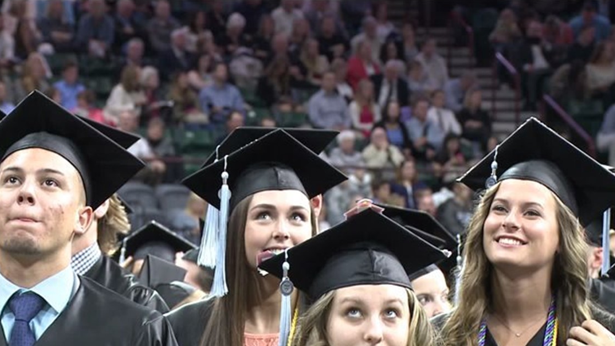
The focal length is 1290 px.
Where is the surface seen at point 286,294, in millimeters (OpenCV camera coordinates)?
(-65, 370, 3912)

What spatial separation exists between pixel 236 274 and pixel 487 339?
0.88 metres

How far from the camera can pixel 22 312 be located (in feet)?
11.7

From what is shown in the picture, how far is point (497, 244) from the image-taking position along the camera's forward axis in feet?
13.1

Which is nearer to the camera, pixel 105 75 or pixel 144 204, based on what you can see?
pixel 144 204

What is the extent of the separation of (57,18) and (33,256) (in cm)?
1032

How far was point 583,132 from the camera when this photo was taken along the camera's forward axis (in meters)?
14.1

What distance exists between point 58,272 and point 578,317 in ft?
5.30

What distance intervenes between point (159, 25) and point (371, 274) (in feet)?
34.7

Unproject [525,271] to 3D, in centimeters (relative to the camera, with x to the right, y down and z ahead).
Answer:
(68, 31, 403)

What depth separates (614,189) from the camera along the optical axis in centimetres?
425

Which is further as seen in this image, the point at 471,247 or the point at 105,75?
the point at 105,75

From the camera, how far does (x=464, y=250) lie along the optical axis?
4191 mm

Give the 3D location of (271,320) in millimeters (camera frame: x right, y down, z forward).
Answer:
(-121, 502, 4363)

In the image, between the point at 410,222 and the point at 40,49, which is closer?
the point at 410,222

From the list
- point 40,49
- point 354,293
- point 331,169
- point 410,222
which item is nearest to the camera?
point 354,293

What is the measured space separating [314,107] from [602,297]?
8705 millimetres

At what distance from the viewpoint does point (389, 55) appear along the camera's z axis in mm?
14811

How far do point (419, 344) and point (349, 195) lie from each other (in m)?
7.70

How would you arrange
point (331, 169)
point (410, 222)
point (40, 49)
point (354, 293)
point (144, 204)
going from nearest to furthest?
point (354, 293), point (331, 169), point (410, 222), point (144, 204), point (40, 49)

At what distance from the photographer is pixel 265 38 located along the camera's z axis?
47.8 feet

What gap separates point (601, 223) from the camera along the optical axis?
5.43 meters

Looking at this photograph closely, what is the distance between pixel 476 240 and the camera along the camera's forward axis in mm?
4125
